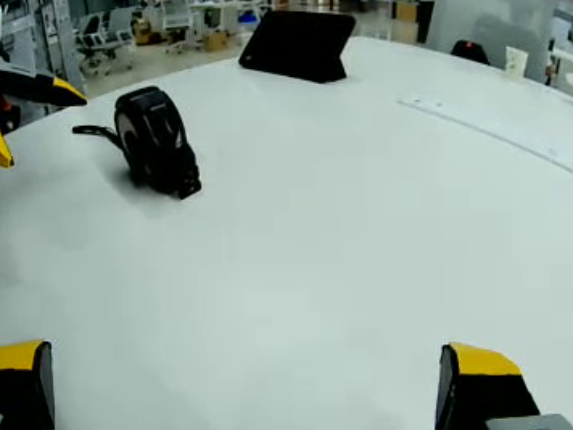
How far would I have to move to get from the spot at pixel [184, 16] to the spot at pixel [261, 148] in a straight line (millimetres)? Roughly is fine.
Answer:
4444 mm.
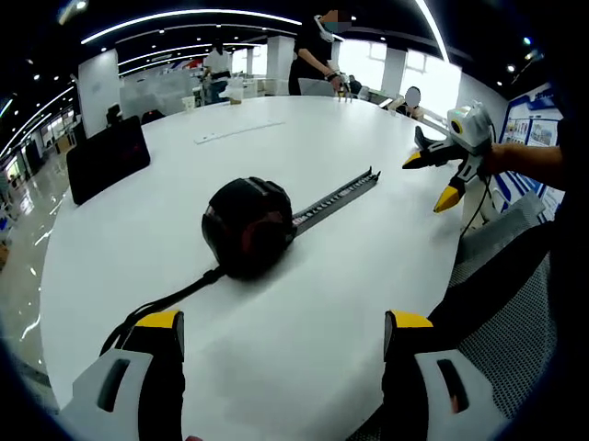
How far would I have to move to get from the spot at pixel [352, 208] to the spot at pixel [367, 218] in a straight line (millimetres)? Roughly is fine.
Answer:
28 mm.
